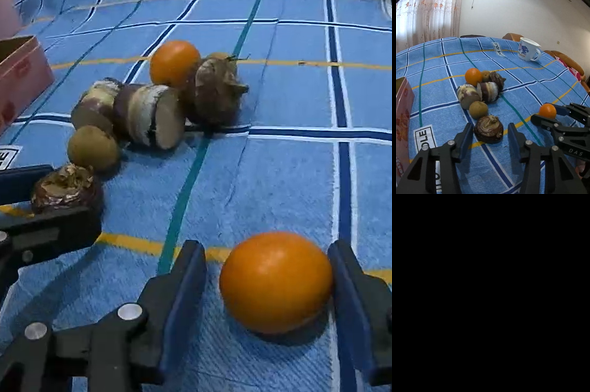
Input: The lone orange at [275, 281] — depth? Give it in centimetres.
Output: 9.2
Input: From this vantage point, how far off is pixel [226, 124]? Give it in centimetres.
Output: 18.6
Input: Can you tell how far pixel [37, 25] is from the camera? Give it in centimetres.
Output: 42.9
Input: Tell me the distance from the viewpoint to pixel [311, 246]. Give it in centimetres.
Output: 10.1
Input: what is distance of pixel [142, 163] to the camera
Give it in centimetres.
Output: 18.0
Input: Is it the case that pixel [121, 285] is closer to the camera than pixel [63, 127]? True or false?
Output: True.
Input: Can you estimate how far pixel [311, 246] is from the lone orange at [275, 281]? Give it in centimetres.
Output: 1.9
